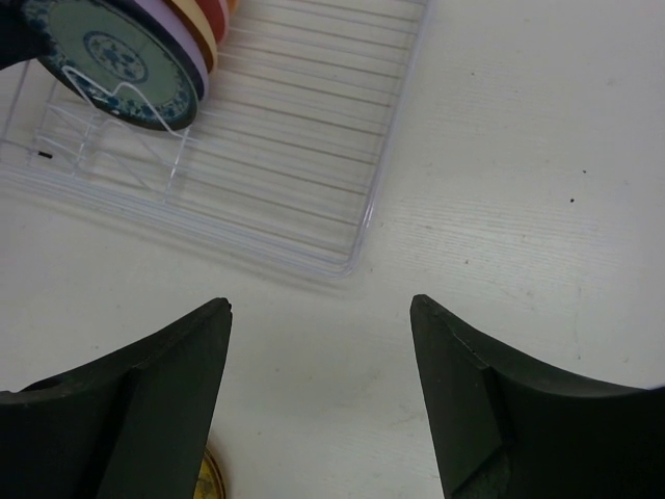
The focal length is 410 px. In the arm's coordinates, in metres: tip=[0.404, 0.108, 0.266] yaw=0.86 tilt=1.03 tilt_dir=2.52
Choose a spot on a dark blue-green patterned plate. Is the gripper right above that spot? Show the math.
Dark blue-green patterned plate: at (109, 41)
Going straight down, the gripper lands at: (369, 309)
Error right in the image ≈ -0.181 m
Error up in the image ≈ 0.202 m
Image right, in the arm's axes = (cos(yaw), sin(yaw)) = (cos(0.86), sin(0.86)) = (0.652, 0.758)
Image up, in the arm's axes = (-sin(yaw), cos(yaw)) = (-0.758, 0.652)
Move = error right × image right + error up × image up = -0.181 × (0.652, 0.758) + 0.202 × (-0.758, 0.652) = (-0.271, -0.005) m
Target = tip + move = (0.404, 0.108) + (-0.271, -0.005) = (0.133, 0.103) m
Distance to move = √((-0.271)² + (-0.005)²) = 0.271 m
Lined up (within 0.02 m)? 0.271 ≥ 0.02, so no
